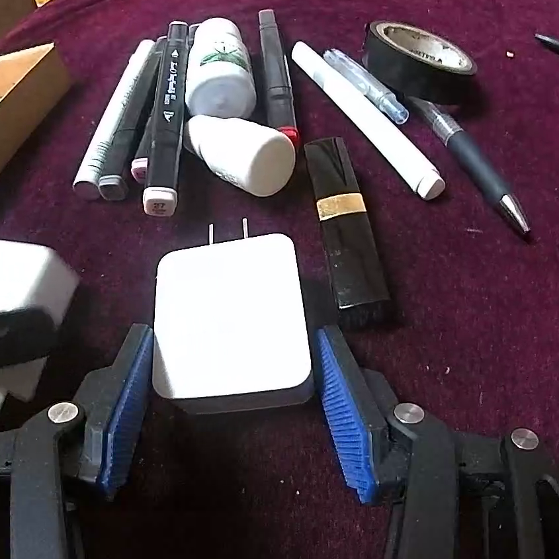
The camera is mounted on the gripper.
hey which is further back, the maroon cloth or the black tape roll
Use a full sentence.
Answer: Comparing how far the maroon cloth and the black tape roll are from the camera, the farther is the black tape roll.
How far does the white charger block at (231, 346) lie from the point of view of this shot? Use a full sentence.
Answer: The white charger block at (231, 346) is at a depth of 10.8 centimetres.
Tell me how far into the scene the white bottle at (254, 158) sits, measured from the camera. Use a full sentence.
Answer: Along the camera's viewing axis, the white bottle at (254, 158) is 14.5 centimetres out.
Is the white charger block at (231, 346) small enough across to fit a 2 centimetres opening?
Answer: No
